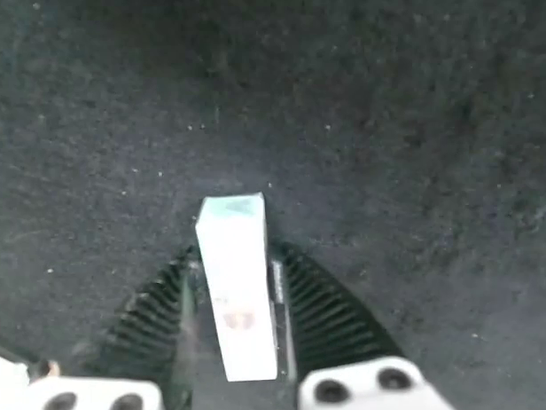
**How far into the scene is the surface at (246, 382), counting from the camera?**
14.7 centimetres.

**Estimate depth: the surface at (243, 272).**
10.7 centimetres.

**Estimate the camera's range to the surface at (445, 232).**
11.2 centimetres.

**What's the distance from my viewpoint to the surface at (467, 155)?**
10.2 centimetres.

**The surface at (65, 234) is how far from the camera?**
12.1 centimetres.

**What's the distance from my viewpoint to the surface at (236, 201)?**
11.0 centimetres.

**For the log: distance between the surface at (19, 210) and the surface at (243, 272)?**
6.9 centimetres.

